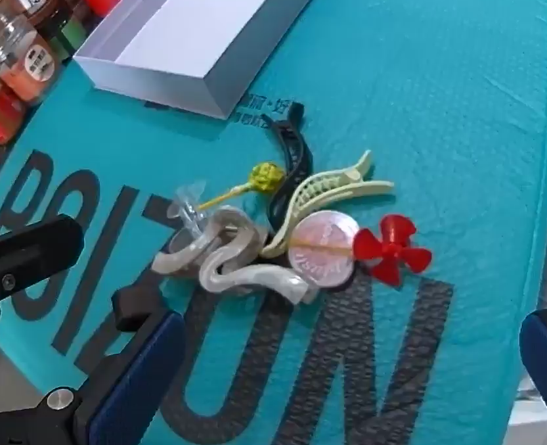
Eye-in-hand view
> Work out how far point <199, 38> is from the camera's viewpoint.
17.1 inches
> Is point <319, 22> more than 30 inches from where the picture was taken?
no
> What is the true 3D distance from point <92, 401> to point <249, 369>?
8.4 inches
